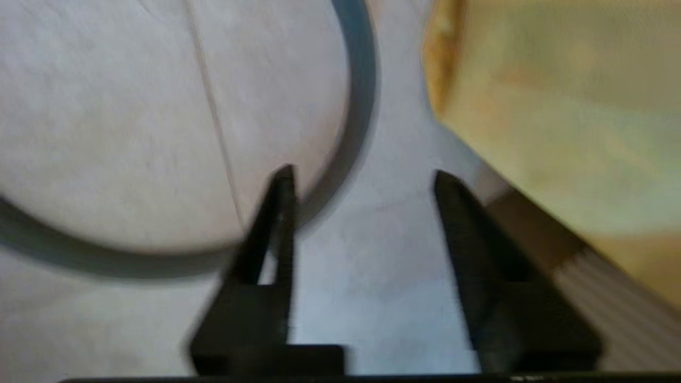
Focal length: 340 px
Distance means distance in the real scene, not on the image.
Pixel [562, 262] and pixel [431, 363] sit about 30.7 cm from each other.
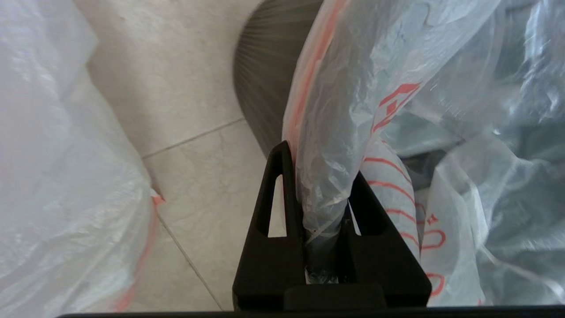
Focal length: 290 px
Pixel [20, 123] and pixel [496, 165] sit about 33.9 cm from each other.
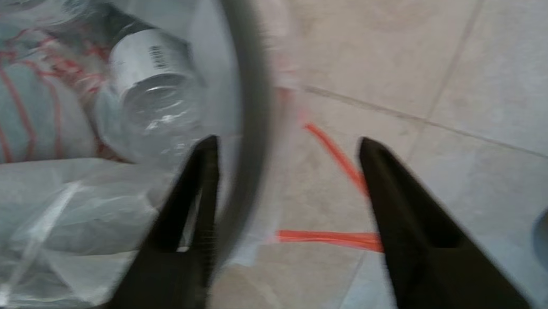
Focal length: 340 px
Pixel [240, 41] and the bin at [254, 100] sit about 2.3 cm from each other.
